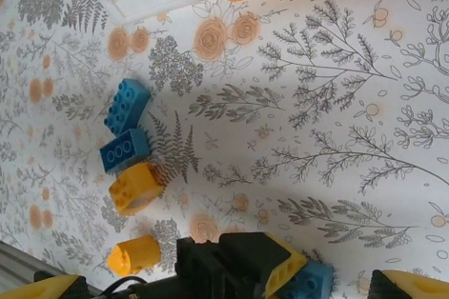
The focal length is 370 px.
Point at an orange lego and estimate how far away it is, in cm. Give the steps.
Position in the image: (133, 255)
Edges: (107, 264), (160, 248)
Size in pixels = √((160 - 107)² + (264 - 248)²) = 55 px
True size ≈ 5.8 cm
Depth = focal length × true size / size in pixels = 370 × 5.8 / 55 = 39.0 cm
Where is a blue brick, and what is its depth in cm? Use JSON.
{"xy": [130, 148], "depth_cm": 41.4}
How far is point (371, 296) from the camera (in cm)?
9.4
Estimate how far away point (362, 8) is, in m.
0.278
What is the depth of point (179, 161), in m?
0.398
